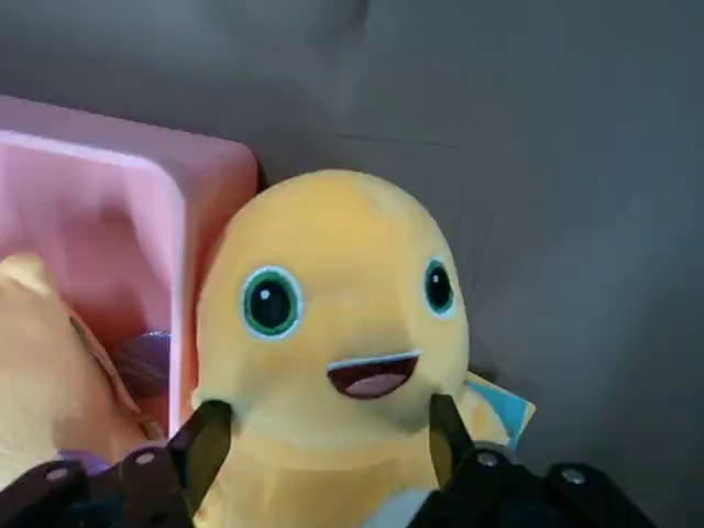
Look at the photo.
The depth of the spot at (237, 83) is 0.207 m.
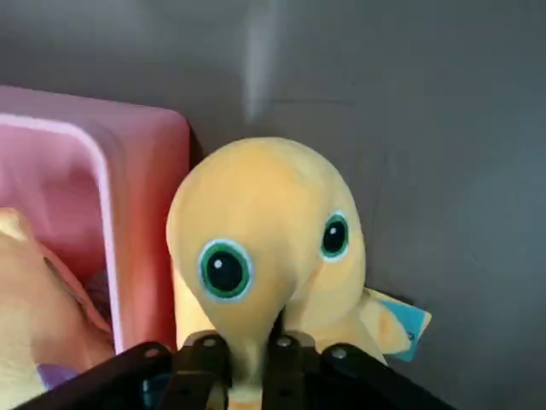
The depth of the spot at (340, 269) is 0.149 m.
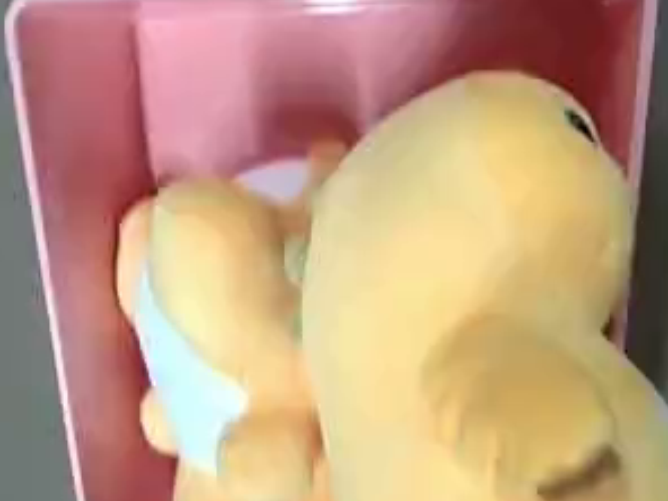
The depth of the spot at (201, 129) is 0.451 m.
